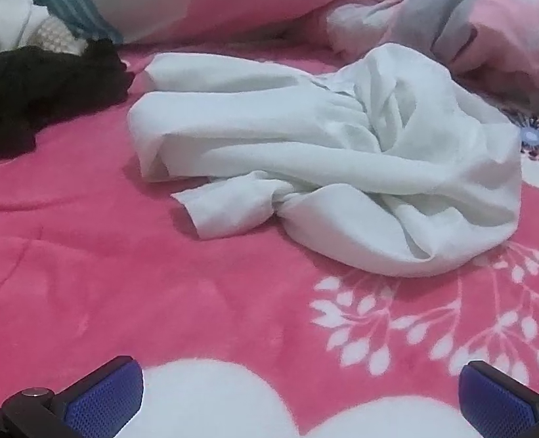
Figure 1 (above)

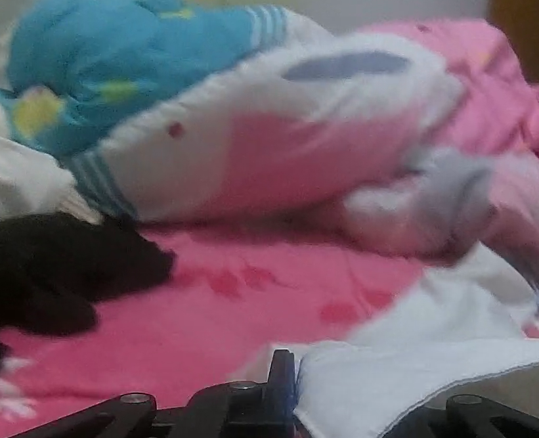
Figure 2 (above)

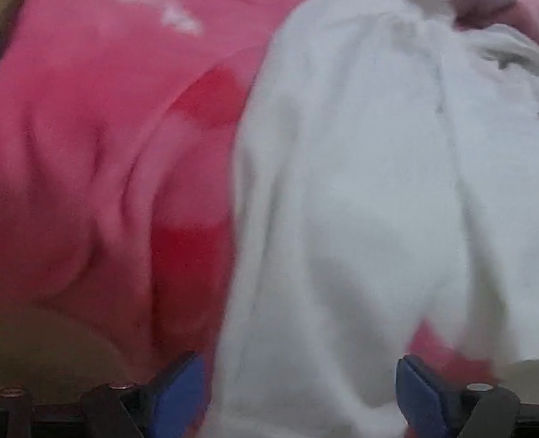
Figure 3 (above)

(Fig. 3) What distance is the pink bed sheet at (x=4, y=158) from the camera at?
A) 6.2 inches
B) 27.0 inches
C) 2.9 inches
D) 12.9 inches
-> A
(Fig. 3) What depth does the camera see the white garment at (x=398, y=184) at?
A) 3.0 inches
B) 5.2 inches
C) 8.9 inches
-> C
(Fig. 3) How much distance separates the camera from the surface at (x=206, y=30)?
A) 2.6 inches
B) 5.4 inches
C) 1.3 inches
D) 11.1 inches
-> D
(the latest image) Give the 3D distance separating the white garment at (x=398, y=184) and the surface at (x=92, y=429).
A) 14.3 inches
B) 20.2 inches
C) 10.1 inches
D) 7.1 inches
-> D
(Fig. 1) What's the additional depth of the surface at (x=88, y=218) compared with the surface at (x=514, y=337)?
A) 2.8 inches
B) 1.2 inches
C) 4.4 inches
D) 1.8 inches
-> A
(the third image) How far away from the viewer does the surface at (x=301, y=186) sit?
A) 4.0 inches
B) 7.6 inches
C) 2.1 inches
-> B
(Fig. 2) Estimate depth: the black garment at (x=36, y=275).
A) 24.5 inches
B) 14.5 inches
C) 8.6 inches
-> B
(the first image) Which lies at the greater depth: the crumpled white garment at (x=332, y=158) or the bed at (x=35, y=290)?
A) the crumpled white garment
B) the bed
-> A
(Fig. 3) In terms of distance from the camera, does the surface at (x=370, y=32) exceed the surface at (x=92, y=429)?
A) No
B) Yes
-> B
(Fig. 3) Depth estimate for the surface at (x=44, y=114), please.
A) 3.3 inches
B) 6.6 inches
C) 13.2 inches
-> B
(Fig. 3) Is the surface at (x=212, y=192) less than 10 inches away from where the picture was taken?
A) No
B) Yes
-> B
